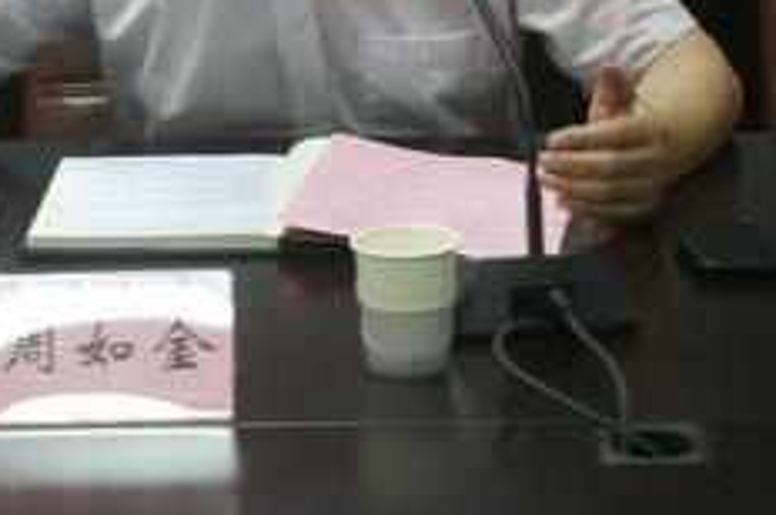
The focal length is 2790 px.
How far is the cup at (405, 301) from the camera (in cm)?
194.2
